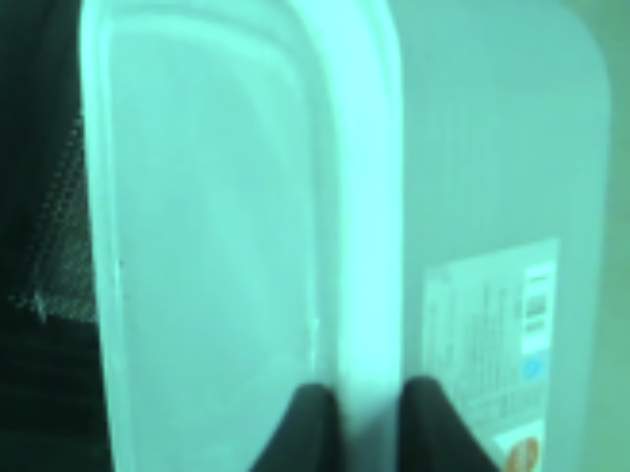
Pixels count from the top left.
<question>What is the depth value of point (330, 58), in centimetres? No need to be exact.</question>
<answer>10 cm</answer>
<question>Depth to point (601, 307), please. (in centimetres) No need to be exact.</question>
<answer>30 cm</answer>
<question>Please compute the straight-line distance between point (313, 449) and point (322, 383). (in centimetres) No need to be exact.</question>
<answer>2 cm</answer>
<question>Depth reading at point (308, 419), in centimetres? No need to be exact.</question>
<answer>10 cm</answer>
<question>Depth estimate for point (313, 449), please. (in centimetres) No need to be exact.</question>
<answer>9 cm</answer>
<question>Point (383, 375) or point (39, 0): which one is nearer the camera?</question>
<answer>Point (383, 375)</answer>
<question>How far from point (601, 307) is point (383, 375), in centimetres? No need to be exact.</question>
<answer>21 cm</answer>
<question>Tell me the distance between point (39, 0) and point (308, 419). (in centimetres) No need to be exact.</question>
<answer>23 cm</answer>
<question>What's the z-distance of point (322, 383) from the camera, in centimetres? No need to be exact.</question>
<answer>11 cm</answer>
